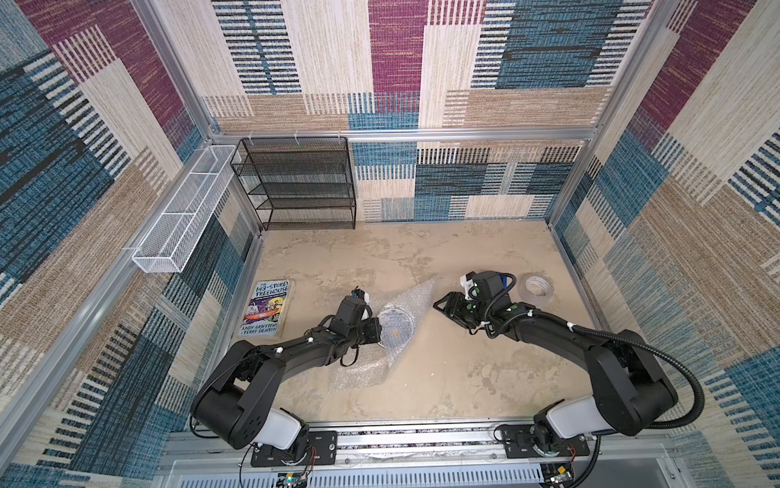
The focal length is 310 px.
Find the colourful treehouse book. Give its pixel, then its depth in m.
(267, 300), 0.992 m
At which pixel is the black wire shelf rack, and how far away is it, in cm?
(291, 183), 112.1 cm
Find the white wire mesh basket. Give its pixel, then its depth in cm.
(172, 239), 72.9 cm
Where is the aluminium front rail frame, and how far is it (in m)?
(416, 455), 0.745 m
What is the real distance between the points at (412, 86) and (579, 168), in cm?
64.0
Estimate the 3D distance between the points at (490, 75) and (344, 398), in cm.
95.9
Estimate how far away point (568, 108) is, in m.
0.92
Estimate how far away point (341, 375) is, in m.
0.85
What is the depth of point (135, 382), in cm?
67.9
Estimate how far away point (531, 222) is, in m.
1.25
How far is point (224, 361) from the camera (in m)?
0.47
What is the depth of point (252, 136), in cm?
93.3
